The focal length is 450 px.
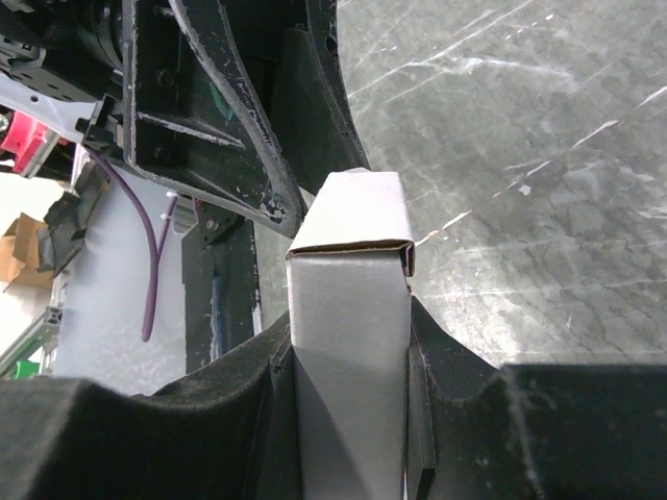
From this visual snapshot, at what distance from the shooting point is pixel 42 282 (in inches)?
101.37

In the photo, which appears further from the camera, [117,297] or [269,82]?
[117,297]

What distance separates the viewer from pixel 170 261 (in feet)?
1.90

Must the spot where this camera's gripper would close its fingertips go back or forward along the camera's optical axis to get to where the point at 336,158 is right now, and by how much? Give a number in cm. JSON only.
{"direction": "forward", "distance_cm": 4.4}

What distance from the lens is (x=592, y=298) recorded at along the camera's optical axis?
0.740 ft

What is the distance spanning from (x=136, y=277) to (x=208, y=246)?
18.6cm

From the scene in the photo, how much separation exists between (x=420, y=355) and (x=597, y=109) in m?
0.24

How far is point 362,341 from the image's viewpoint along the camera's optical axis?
0.309 feet

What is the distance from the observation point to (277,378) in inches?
3.63

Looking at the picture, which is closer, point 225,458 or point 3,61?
point 225,458

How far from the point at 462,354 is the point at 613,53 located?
0.26m

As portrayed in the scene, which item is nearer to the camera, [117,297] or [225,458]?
[225,458]

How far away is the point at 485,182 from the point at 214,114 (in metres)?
0.19

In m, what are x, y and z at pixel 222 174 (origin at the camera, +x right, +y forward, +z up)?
(-0.043, 0.180, 0.029)

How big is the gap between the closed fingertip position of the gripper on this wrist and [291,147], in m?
0.09

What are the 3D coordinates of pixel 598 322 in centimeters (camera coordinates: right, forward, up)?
(13.7, 22.0, -3.7)

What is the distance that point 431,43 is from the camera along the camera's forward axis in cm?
37.0

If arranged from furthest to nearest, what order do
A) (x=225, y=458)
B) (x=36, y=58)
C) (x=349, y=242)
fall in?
(x=36, y=58) → (x=349, y=242) → (x=225, y=458)

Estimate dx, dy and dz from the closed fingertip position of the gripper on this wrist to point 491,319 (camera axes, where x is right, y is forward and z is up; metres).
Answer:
(0.085, 0.114, -0.024)

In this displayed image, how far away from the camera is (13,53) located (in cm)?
27.2

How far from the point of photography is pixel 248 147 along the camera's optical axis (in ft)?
0.55

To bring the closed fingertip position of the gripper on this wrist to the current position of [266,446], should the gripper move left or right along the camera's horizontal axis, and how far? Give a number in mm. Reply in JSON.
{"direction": "left", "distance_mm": 22}

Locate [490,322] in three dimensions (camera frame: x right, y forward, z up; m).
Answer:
(0.094, 0.263, -0.043)

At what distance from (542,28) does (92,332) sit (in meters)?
0.69

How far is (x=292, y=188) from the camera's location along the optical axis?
0.16 m

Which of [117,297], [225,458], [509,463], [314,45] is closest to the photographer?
[509,463]

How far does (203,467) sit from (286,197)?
0.11 meters
